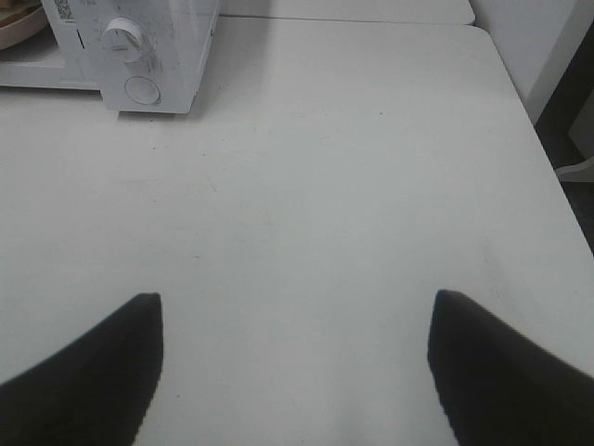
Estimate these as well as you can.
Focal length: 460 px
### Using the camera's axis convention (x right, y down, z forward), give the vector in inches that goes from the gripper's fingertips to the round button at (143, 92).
(-6.5, -6.0, 14.9)

